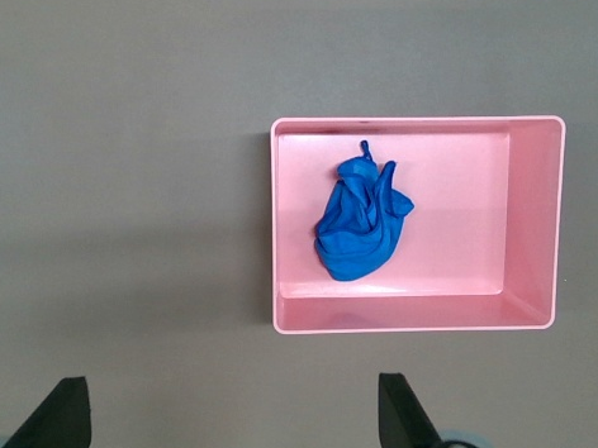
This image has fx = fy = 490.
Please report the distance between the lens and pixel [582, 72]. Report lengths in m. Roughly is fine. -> Approx. 0.63 m
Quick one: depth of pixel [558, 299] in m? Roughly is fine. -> Approx. 0.68 m
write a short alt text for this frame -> A crumpled blue cloth lies in a pink rectangular bin on a grey surface, with dark gripper fingers at the bottom edge.
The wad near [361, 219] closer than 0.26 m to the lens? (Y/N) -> N
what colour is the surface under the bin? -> Plain grey
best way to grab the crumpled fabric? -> Pinch a raised fold from above and lift it straight up clear of the walls.
